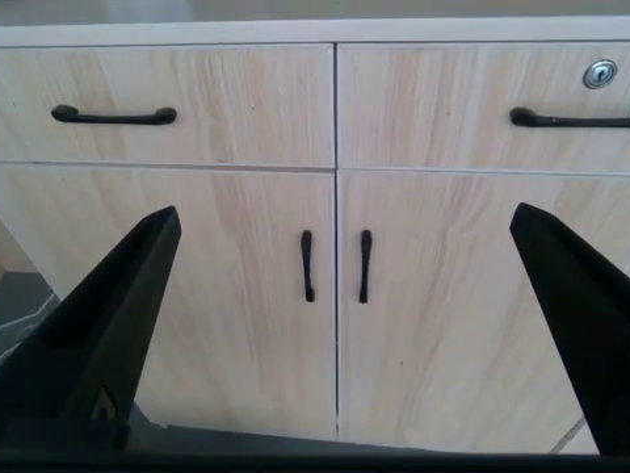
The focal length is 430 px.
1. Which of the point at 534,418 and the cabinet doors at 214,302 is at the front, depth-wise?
the cabinet doors at 214,302
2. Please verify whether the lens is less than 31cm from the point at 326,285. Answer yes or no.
no
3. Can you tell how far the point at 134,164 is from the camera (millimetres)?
465mm
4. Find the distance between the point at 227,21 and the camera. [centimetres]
35.3cm
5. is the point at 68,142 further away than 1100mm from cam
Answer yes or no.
no
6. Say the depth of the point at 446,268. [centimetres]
54.6cm
